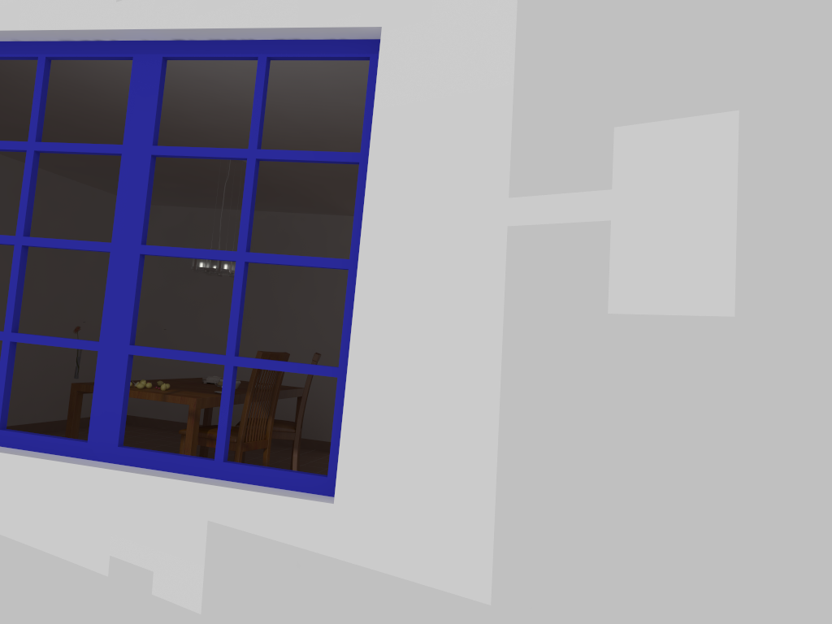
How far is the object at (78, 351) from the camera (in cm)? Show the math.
Endpoints: (77, 326), (78, 378)
Real size ≈ 36.4 cm
Size in pixels = √((78 - 77)² + (378 - 326)²) = 52 px
Focal length ≈ 720 px
Depth = focal length · real size / size in pixels = 720 · 36.4 / 52 = 504.0 cm
